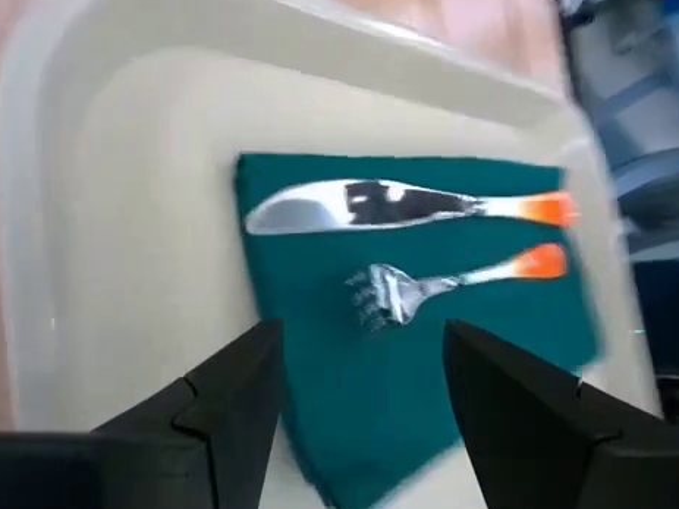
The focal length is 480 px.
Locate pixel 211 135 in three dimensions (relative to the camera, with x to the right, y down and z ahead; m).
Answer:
(-0.043, -0.039, 0.155)

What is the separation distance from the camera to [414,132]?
23.8cm

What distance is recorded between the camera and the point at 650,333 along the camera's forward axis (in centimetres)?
83.5

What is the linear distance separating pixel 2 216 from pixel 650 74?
128.9 cm

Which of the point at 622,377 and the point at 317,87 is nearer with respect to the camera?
the point at 317,87

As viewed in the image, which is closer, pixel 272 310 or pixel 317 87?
pixel 272 310

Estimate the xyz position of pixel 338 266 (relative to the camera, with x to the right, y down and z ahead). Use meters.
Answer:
(-0.001, 0.004, 0.180)

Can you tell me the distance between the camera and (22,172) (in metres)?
0.110

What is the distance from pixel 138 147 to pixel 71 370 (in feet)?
0.214

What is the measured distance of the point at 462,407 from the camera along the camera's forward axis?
9.3cm

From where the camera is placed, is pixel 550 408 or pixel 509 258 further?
pixel 509 258

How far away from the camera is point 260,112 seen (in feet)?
0.562

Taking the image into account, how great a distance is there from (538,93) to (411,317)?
17.2cm

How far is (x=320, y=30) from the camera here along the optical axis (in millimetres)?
178

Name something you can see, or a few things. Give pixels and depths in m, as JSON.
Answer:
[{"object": "fork", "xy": [448, 283], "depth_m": 0.221}, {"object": "knife", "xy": [396, 206], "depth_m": 0.207}]

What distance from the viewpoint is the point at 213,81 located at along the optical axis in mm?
159

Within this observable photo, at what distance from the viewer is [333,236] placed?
18.2 centimetres

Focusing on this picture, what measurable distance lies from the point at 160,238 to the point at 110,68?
0.168ft
